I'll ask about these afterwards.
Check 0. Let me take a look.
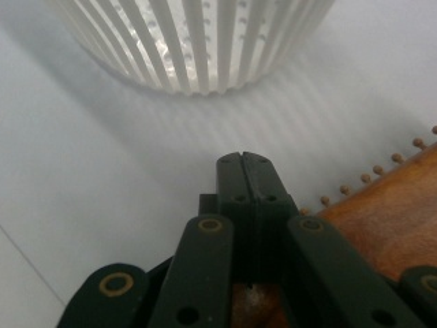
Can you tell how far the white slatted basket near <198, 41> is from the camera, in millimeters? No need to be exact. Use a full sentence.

The white slatted basket near <198, 41> appears at a camera distance of 84 millimetres.

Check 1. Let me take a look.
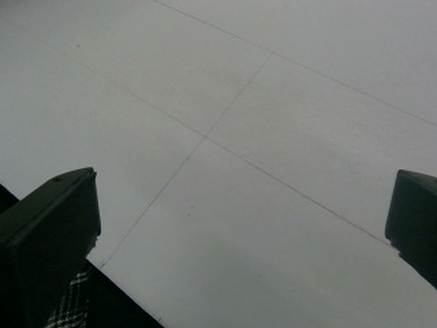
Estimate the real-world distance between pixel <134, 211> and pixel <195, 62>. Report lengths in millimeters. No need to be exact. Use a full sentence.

Measured in 3D, the distance from pixel <134, 211> to pixel <195, 62> is 128 millimetres.

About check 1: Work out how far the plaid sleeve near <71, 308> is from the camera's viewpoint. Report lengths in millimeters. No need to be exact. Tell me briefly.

The plaid sleeve near <71, 308> sits 170 millimetres from the camera.

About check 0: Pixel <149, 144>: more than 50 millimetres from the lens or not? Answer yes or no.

Yes

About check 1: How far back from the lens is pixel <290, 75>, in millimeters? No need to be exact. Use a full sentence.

Relative to the camera, pixel <290, 75> sits at a depth of 229 millimetres.

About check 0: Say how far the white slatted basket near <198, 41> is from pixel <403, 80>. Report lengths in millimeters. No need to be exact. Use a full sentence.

Between the white slatted basket near <198, 41> and pixel <403, 80>, the distance is 98 millimetres.

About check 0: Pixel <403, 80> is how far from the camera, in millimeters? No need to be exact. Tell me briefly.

The camera sees pixel <403, 80> at a depth of 130 millimetres.

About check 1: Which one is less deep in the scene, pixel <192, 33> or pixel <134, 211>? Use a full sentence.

From the camera's viewpoint, the closer of pixel <192, 33> and pixel <134, 211> is pixel <134, 211>.

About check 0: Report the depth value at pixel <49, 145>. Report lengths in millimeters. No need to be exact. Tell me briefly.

In camera coordinates, pixel <49, 145> has a depth of 132 millimetres.

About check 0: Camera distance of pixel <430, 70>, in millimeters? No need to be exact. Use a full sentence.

Seen from the camera, pixel <430, 70> lies at a depth of 130 millimetres.

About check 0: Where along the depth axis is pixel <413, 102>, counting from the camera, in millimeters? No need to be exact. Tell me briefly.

Pixel <413, 102> lies at roughly 129 millimetres from the camera.

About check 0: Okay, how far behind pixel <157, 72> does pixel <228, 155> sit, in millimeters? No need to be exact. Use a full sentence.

The depth offset of pixel <228, 155> relative to pixel <157, 72> is 23 millimetres.

